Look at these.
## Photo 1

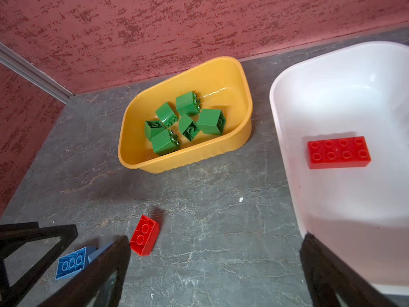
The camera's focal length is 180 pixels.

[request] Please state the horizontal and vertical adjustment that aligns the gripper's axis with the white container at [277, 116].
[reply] right by 0.085 metres, up by 0.019 metres
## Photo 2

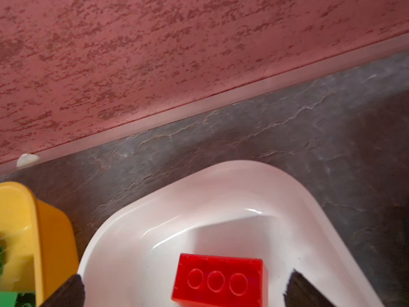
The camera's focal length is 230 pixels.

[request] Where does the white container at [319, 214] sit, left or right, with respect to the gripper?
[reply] right
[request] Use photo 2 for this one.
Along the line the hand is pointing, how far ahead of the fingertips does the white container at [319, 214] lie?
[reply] 0.039 metres
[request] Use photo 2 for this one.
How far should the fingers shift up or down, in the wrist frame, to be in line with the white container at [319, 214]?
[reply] up by 0.003 metres
